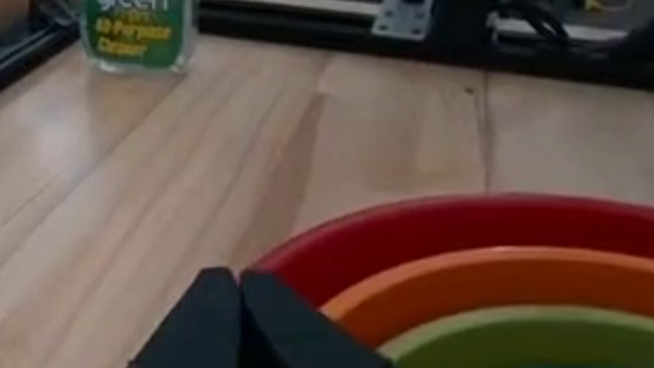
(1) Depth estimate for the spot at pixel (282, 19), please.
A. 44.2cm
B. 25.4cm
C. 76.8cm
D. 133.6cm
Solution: C. 76.8cm
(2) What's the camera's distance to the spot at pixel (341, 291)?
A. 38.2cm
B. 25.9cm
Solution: B. 25.9cm
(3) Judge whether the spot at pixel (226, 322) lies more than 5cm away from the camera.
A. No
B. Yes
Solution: B. Yes
